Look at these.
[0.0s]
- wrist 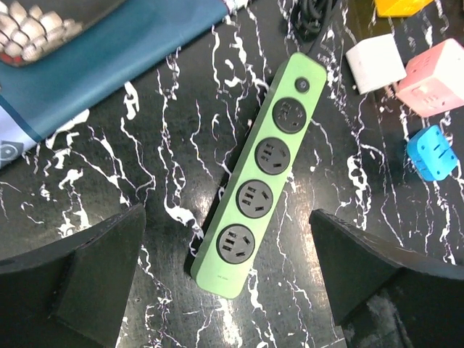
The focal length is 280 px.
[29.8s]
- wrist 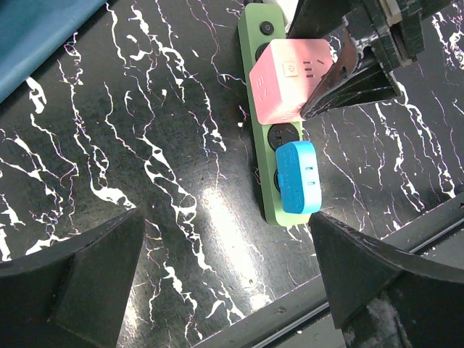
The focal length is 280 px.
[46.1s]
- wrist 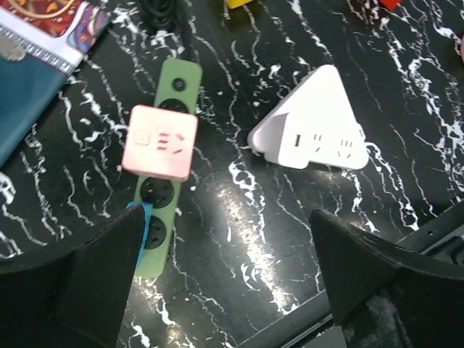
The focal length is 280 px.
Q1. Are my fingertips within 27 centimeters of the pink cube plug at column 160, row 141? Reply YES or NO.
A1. YES

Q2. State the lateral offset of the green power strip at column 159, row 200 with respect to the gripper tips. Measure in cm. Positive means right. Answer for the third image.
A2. -8.0

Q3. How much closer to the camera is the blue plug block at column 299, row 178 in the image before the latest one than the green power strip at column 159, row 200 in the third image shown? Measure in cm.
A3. 7.0

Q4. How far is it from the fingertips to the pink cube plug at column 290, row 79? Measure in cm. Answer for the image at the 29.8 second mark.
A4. 14.6

